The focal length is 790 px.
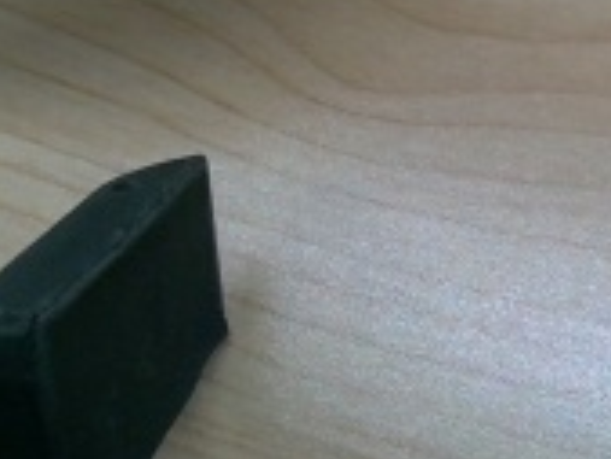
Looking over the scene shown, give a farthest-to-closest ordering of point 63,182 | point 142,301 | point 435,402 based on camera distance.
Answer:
point 63,182 > point 435,402 > point 142,301

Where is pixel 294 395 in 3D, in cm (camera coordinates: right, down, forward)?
(-0.1, 2.1, 10.4)

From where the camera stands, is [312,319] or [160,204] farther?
[312,319]

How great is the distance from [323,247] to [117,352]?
0.137 ft

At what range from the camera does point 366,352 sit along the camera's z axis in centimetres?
10.4

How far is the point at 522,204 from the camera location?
10.6 cm

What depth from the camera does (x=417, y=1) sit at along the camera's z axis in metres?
0.122

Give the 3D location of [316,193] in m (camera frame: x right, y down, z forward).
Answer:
(0.002, -0.005, 0.113)

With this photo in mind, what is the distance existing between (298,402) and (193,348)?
21mm

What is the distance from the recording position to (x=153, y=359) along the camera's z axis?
3.14 inches

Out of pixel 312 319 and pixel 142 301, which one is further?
pixel 312 319

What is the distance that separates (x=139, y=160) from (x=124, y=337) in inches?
2.01

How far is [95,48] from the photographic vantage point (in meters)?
0.131

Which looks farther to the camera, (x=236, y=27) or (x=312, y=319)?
(x=236, y=27)

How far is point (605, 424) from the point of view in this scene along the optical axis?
9.4 centimetres

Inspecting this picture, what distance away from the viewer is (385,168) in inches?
4.44

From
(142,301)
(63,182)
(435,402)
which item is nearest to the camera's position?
(142,301)

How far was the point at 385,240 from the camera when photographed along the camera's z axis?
4.28 inches

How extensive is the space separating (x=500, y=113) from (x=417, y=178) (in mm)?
16

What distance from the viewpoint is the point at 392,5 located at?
12.3cm

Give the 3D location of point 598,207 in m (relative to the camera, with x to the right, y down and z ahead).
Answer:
(0.040, -0.003, 0.104)

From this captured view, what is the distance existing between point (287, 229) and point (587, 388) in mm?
46
